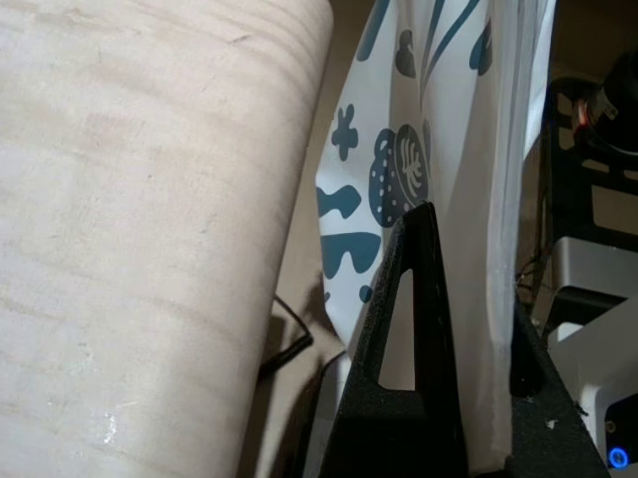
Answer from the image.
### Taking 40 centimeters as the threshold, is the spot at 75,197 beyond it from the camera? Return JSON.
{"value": false}

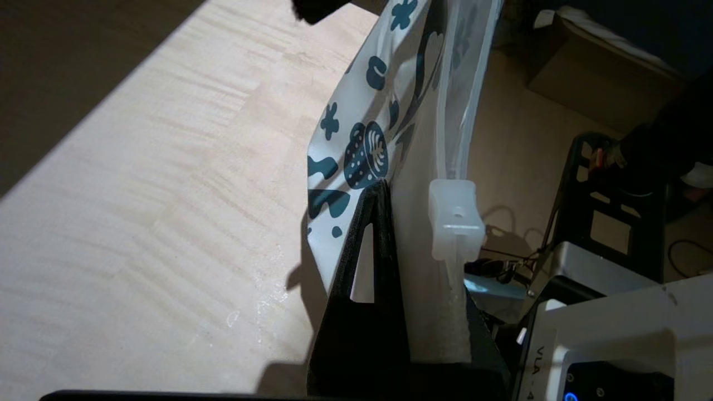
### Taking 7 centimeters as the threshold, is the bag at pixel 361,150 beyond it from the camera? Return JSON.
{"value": true}

